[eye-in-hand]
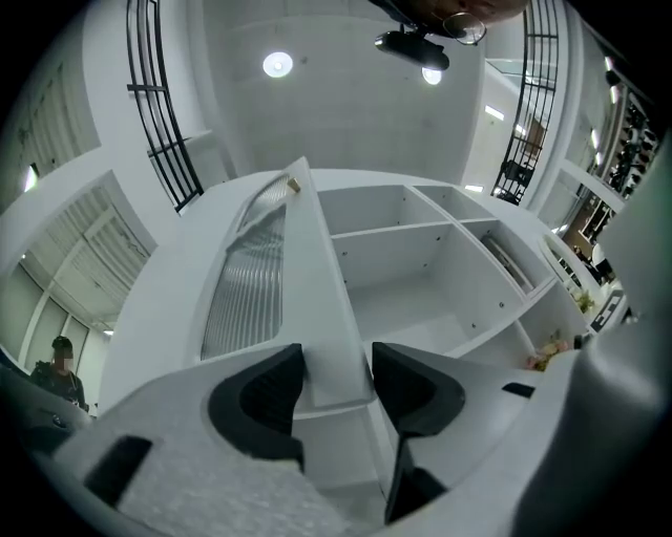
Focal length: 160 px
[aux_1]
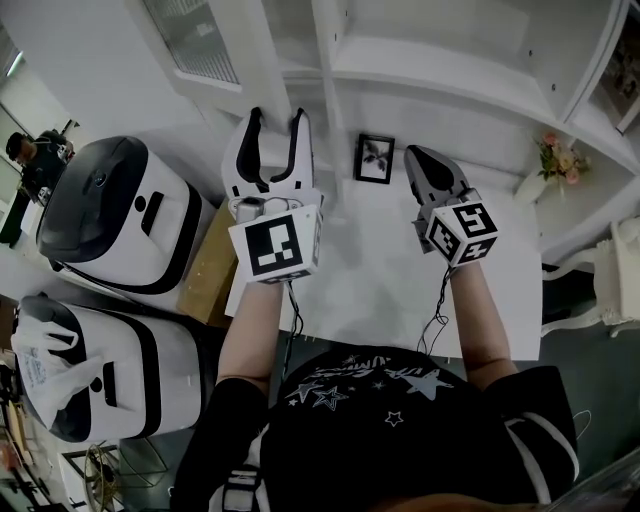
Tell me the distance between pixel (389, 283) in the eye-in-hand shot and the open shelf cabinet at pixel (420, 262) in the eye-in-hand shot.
Around 14.0 centimetres

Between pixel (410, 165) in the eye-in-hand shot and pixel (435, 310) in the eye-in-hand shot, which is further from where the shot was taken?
Pixel (410, 165) in the eye-in-hand shot

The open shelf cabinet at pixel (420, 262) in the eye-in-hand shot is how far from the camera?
Around 53.8 centimetres

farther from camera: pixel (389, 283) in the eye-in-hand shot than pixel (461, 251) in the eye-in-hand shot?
Yes

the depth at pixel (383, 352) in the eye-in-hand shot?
Around 8.0 centimetres

